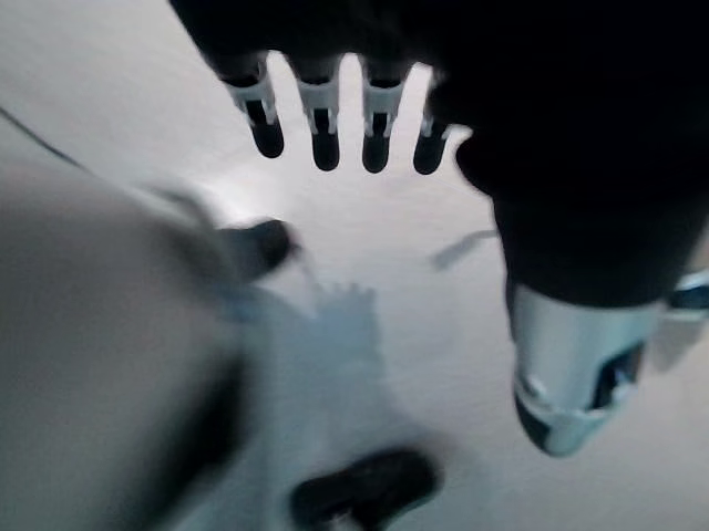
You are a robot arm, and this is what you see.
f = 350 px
Checking: how far is the spot at (680,200) from my camera right now?
74 millimeters from the camera.
Is the spot at (528,320) at less than 90 millimeters from the camera? Return a boolean.
False
Distance between the spot at (420,56) and the spot at (464,263) please
I'd say 437 millimeters.
Please verify whether the lens is less than 40 millimeters from the spot at (420,56). Return a boolean.
False
what is distance between the spot at (384,238) and the spot at (680,200)
approx 408 millimeters
Determine the distance from the spot at (528,320) to the spot at (680,245).
That's roughly 48 millimeters.
Say which is more distant from the camera: the spot at (680,245) or the spot at (464,263).
The more distant is the spot at (464,263).
